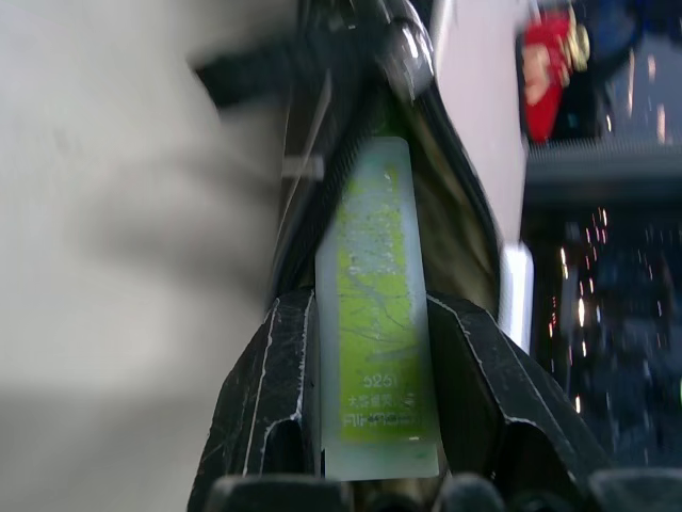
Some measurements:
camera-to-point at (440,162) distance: 10.0 cm
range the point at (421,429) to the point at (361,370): 1.6 cm
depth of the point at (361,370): 8.7 cm
